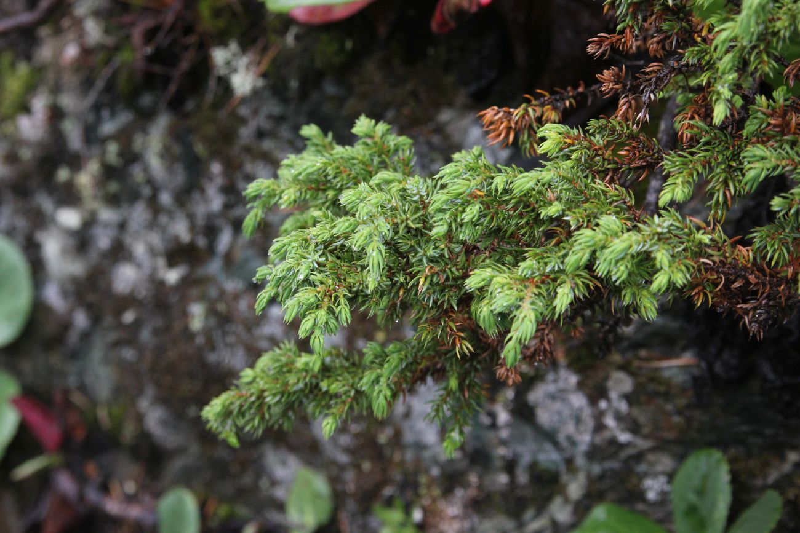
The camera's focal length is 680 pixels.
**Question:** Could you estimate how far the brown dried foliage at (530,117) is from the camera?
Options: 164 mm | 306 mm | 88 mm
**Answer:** 306 mm

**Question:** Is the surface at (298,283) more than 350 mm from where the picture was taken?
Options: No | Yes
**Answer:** No

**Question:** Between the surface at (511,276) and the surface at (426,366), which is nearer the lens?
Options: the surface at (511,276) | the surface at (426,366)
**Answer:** the surface at (511,276)

